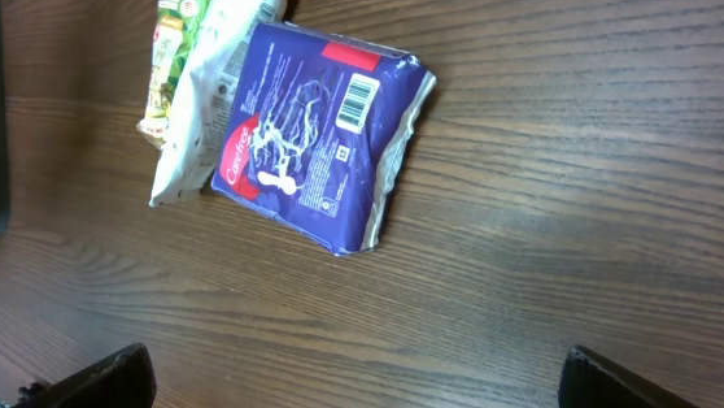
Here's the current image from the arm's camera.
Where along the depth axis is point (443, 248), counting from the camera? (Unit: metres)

Point (443, 248) sits about 0.289 metres away.

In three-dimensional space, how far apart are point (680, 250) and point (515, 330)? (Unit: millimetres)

Around 101 millimetres, point to point.

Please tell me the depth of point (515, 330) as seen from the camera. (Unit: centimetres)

Its depth is about 26.8 centimetres.

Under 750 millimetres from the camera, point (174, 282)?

Yes

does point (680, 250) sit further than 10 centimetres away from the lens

Yes

